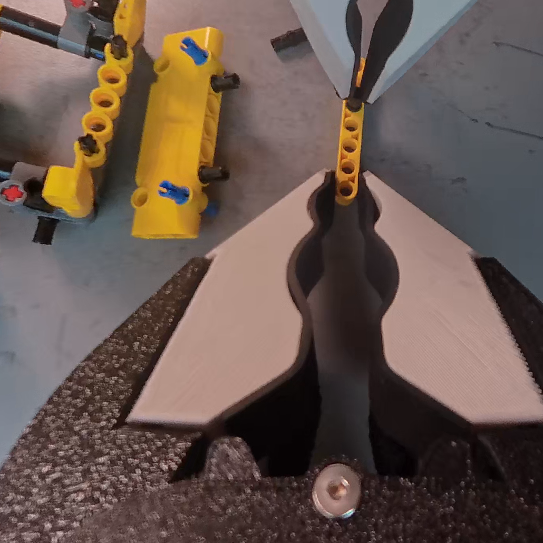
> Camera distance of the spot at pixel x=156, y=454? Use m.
approximately 0.067 m
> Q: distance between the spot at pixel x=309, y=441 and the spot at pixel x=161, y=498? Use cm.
approximately 9.2 cm
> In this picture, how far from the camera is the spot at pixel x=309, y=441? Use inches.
approximately 5.6 in
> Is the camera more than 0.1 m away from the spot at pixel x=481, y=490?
no
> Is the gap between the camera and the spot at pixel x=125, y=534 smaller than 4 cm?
no
